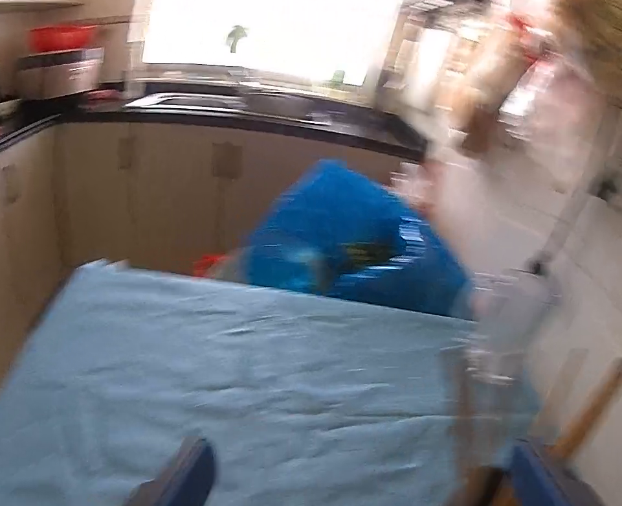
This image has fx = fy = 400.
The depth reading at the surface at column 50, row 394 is fourteen inches.
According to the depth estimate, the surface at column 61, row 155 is fifty-two inches from the camera.
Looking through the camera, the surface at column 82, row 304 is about nineteen inches away.
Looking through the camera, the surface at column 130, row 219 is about fifty-nine inches away.
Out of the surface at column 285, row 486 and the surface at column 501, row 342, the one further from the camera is the surface at column 501, row 342.
